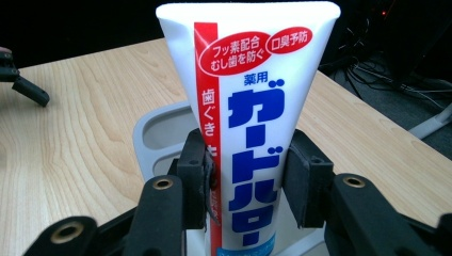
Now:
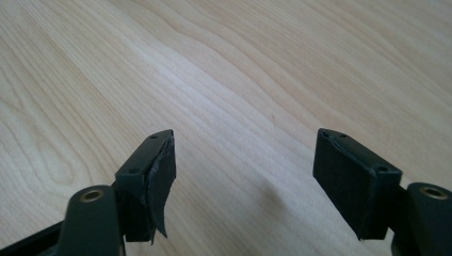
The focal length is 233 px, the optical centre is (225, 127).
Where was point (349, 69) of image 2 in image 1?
out of view
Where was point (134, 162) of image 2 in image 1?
on the gripper
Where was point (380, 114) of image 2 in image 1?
out of view
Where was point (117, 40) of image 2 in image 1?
out of view
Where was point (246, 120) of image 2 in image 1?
out of view
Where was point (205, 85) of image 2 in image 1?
out of view
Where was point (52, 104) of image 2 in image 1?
out of view
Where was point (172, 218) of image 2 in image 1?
out of view
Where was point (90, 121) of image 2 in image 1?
out of view
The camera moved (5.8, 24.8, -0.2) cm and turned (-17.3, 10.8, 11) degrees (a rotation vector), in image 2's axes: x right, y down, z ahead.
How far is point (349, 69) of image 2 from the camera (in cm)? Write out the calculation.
In image 1: out of view, so can't triangulate
Estimated depth ≈ 17.4 cm
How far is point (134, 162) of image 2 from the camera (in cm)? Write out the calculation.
In image 1: it moves with the camera, so can't triangulate
Estimated depth ≈ 7.0 cm
